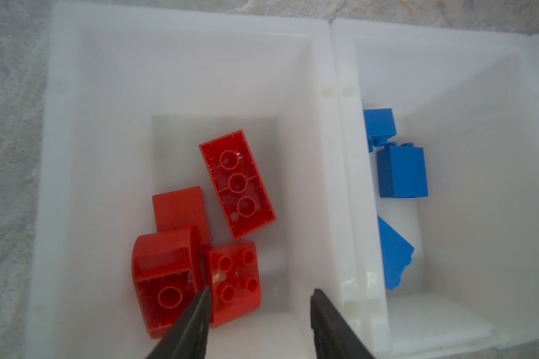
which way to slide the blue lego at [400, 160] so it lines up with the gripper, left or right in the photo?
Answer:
left
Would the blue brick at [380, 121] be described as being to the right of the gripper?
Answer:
yes
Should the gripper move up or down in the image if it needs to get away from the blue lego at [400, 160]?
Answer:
down
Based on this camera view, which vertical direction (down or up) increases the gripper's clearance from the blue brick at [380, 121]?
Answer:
down
